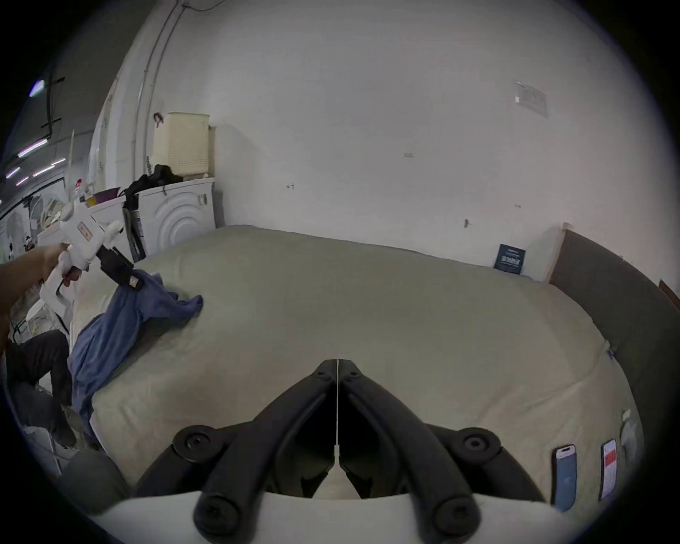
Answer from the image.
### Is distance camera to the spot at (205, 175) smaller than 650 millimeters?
No

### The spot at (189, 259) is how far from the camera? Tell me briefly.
692 millimeters, roughly.

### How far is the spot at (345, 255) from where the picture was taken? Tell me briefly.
835 millimeters from the camera.

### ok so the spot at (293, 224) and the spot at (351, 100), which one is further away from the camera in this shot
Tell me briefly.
The spot at (293, 224) sits farther back.

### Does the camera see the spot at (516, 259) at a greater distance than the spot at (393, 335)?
Yes

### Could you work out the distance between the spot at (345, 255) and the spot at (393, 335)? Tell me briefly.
Roughly 479 millimeters.

